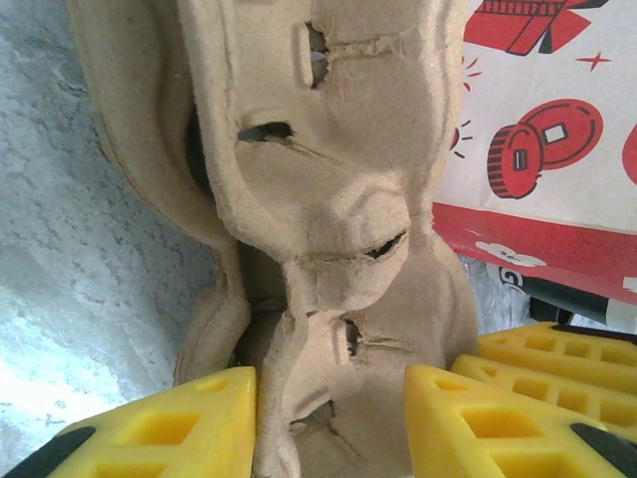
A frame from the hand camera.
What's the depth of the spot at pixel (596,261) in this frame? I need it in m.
Roughly 0.158m.
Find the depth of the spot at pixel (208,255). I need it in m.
Roughly 0.149m.
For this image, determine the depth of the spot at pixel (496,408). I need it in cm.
Roughly 7.0cm.
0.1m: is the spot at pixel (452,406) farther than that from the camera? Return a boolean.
False
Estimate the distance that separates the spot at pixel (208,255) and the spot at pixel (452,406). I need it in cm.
Roughly 10.7cm.
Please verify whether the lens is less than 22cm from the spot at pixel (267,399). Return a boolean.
True
